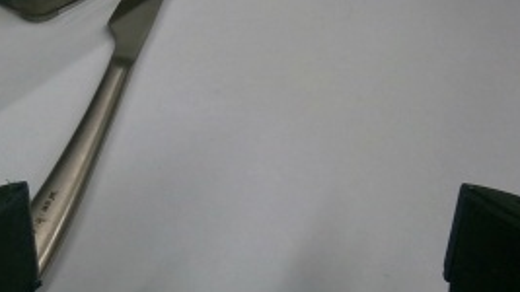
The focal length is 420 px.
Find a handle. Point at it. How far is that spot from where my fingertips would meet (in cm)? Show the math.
Where the fingertips would meet: at (238, 197), depth ≈ 11.4 cm
Handle: at (55, 205), depth ≈ 14.5 cm
Forward = object depth − fingertip depth = 14.5 − 11.4 = 3.1 cm
Right of the fingertips ≈ -6.0 cm
Down from the fingertips ≈ 0.5 cm
Distance = √(forward² + right² + down²) = √(3.1² + (-6.0)² + 0.5²) = 6.8 cm
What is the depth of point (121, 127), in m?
0.17
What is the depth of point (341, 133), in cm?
19.0
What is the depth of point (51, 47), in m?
0.20
